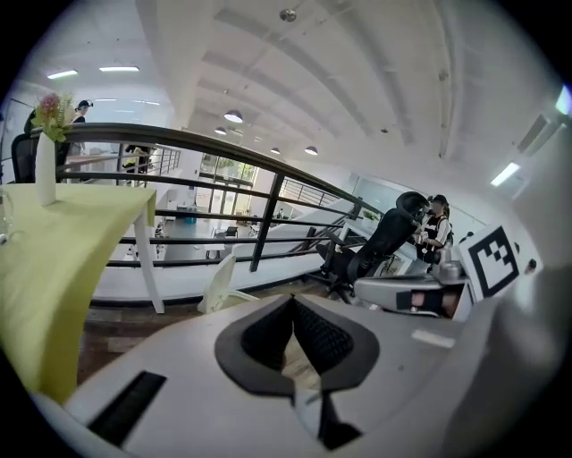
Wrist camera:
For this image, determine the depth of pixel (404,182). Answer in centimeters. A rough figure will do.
329 centimeters
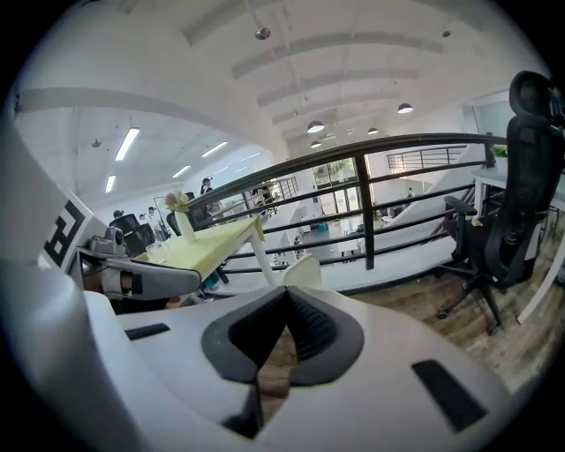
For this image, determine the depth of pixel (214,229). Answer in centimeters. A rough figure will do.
81 centimeters
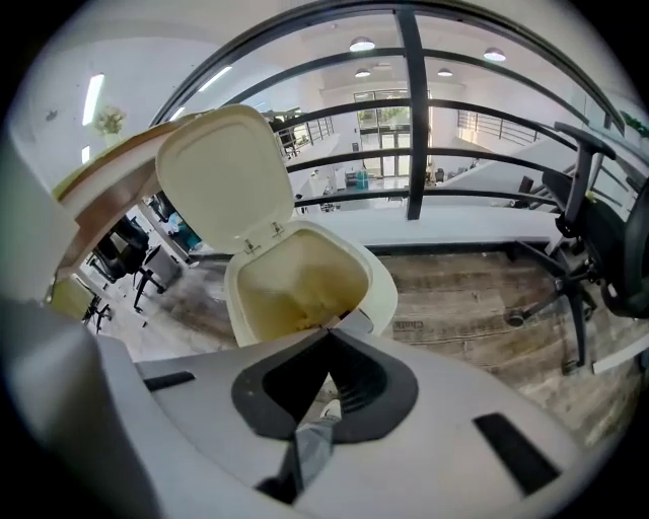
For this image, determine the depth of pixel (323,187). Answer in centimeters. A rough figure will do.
439 centimeters
